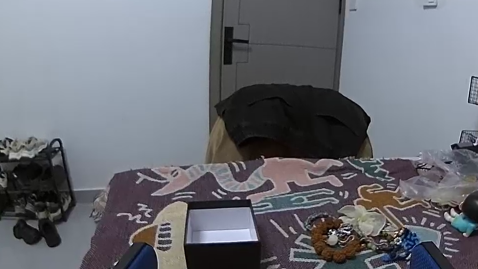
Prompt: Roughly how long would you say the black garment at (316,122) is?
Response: 48.6 centimeters

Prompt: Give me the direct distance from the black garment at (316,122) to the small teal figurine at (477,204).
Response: 56.3 centimeters

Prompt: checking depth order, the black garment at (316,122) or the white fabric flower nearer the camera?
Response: the white fabric flower

